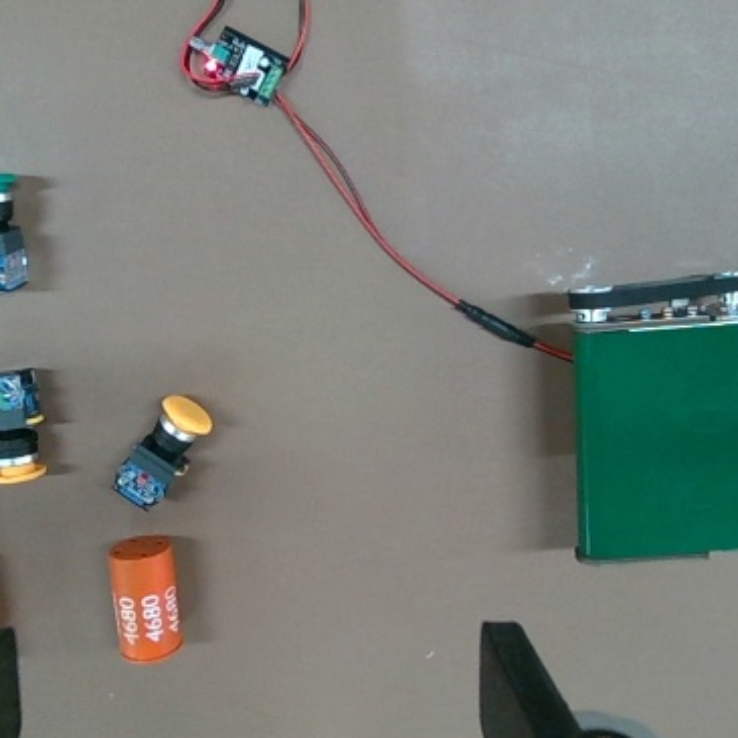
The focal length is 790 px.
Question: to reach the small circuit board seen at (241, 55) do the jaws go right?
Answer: No.

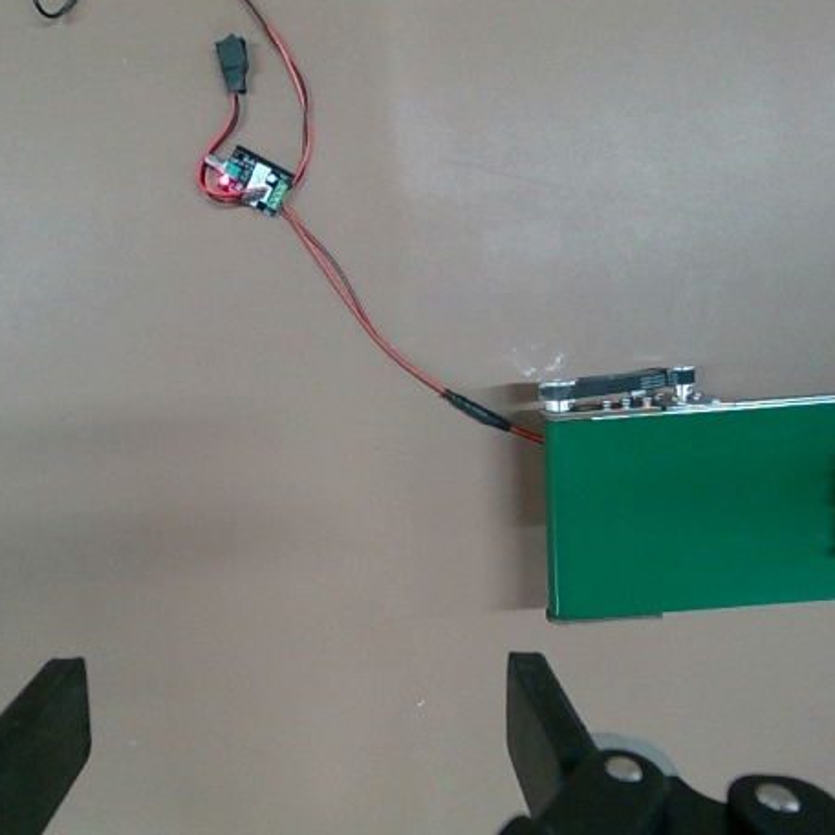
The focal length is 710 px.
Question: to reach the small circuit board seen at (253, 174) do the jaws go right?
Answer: No.

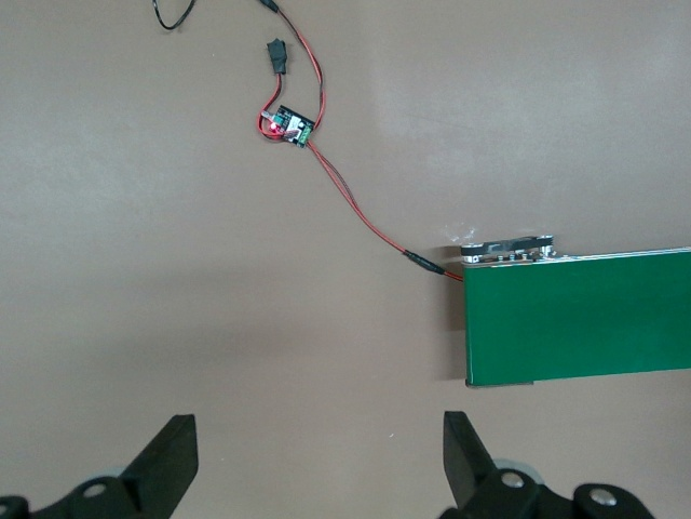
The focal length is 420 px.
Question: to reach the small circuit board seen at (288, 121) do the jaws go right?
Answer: No.

